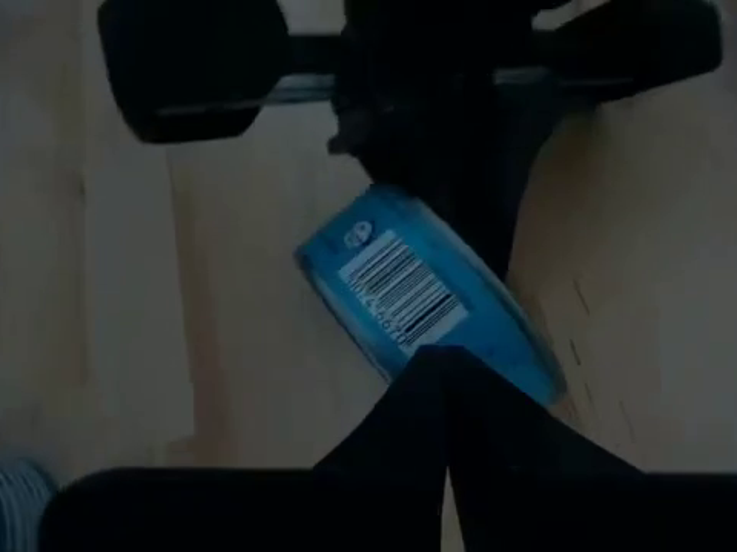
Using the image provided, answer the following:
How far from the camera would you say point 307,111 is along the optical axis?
0.837 ft

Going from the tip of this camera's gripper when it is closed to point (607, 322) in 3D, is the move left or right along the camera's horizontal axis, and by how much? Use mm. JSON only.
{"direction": "right", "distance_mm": 76}

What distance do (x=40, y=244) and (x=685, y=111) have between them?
0.314m

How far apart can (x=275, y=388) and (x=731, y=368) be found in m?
0.172

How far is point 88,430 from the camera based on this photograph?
21.5 cm

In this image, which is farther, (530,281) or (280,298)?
(280,298)

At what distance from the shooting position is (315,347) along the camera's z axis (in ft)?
0.679

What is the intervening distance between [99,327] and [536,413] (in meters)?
0.219

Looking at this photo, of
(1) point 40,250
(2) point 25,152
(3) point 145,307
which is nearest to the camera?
(3) point 145,307

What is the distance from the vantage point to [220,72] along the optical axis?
0.408 ft

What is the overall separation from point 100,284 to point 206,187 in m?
0.068

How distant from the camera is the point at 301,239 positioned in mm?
228

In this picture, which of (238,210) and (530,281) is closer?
(530,281)

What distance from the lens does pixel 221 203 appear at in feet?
0.802

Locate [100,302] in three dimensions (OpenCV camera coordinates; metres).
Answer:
(-0.125, 0.013, 0.237)

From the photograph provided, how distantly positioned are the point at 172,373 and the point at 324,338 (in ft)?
0.223

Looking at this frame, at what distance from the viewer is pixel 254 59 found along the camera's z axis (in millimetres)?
129

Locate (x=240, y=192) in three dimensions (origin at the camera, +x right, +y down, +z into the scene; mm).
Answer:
(-62, -41, 245)

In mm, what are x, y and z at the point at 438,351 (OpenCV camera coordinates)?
(14, 15, 99)

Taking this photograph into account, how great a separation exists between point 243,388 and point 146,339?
53 millimetres

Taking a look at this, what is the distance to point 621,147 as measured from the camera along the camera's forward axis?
212 mm

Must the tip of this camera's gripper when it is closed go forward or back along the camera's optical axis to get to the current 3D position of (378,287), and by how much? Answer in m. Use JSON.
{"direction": "forward", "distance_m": 0.027}

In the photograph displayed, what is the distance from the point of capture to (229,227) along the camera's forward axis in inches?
9.38

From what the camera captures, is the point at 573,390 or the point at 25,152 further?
the point at 25,152

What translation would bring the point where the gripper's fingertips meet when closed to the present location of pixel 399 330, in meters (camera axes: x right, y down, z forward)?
(-0.007, -0.005, 0.022)

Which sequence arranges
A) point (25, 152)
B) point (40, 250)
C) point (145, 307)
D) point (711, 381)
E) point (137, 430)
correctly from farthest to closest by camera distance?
point (25, 152) > point (40, 250) > point (145, 307) > point (137, 430) > point (711, 381)

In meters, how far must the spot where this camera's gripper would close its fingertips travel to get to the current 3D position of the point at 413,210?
0.050
